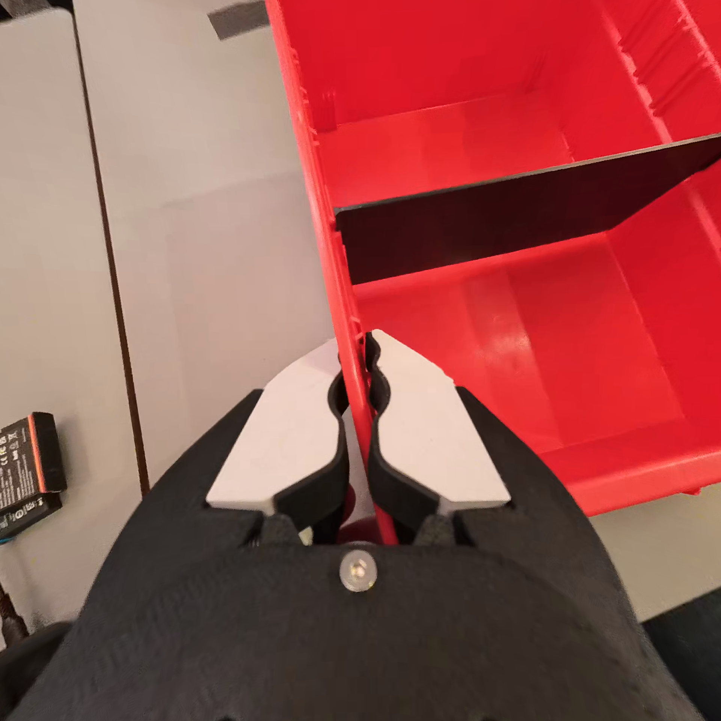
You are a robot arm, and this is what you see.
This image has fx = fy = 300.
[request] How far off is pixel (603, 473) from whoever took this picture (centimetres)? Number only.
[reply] 14.1
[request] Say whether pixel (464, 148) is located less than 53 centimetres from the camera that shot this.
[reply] yes
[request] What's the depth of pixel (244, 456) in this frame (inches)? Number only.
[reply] 2.8
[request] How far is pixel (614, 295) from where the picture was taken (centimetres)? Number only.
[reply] 20.3
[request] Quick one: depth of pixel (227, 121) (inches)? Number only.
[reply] 11.2
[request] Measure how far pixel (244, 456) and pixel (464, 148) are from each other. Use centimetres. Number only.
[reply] 26.0
